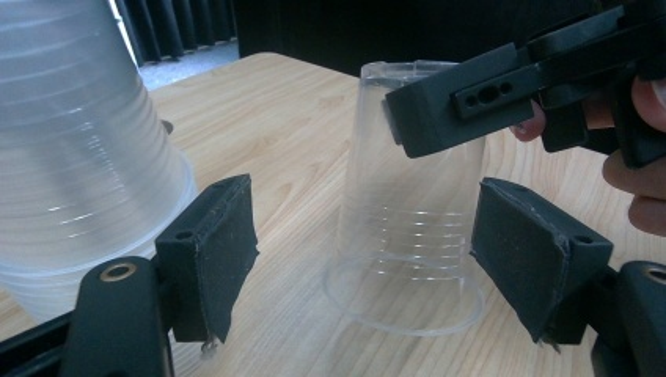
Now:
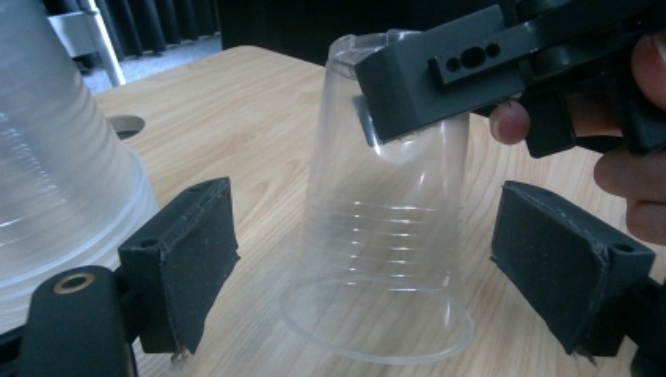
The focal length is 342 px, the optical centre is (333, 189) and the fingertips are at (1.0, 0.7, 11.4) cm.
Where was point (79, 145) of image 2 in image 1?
[143, 148]
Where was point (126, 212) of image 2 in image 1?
[178, 209]
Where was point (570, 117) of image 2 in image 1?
[584, 115]
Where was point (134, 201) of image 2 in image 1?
[184, 200]
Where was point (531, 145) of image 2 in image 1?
[546, 141]
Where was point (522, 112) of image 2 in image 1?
[538, 113]
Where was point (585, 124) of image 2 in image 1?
[600, 119]
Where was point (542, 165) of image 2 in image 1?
[560, 161]
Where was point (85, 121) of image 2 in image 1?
[145, 124]
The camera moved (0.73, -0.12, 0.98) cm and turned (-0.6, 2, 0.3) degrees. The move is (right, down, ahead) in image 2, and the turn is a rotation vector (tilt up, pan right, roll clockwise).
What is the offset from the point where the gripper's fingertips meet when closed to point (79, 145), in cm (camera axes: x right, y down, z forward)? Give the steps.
Match in image 1: (143, 148)
Lens distortion: small
Corrected for the turn = (143, 148) rotated by (0.6, -2, -0.3) degrees = (127, 145)
Parallax in x = 127 - 79 = 48 px
Pixels from centre = 127 - 333 = -206 px
Depth = (focal length × move right - pixels from centre × move ahead) / parallax = (342 × 0.73 - (-206) × 0.98) / 48 = (249.66 - (-201.88)) / 48 = 451.54 / 48 = 9.4 cm
Right of the camera = (x - centre x) × depth / focal length = (79 - 333) × 9.4 / 342 = -7.0 cm
Down from the camera = (y - centre y) × depth / focal length = (145 - 189) × 9.4 / 342 = -1.2 cm
Offset = (right, down, depth) - fingertips = (-7.0, -1.2, 9.4) - (1.0, 0.7, 11.4) = (-8.0, -1.9, -2.0) cm
Between the fingers? no
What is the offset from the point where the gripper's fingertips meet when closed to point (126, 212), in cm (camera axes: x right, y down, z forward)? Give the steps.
Match in image 1: (178, 209)
Lens distortion: small
Corrected for the turn = (178, 209) rotated by (0.6, -2, -0.3) degrees = (164, 207)
Parallax in x = 164 - 126 = 38 px
Pixels from centre = 164 - 333 = -169 px
Depth = (focal length × move right - pixels from centre × move ahead) / parallax = (342 × 0.73 - (-169) × 0.98) / 38 = (249.66 - (-165.62)) / 38 = 415.28 / 38 = 10.9 cm
Right of the camera = (x - centre x) × depth / focal length = (126 - 333) × 10.9 / 342 = -6.6 cm
Down from the camera = (y - centre y) × depth / focal length = (212 - 189) × 10.9 / 342 = 0.7 cm
Offset = (right, down, depth) - fingertips = (-6.6, 0.7, 10.9) - (1.0, 0.7, 11.4) = (-7.6, 0.0, -0.5) cm
Between the fingers? no
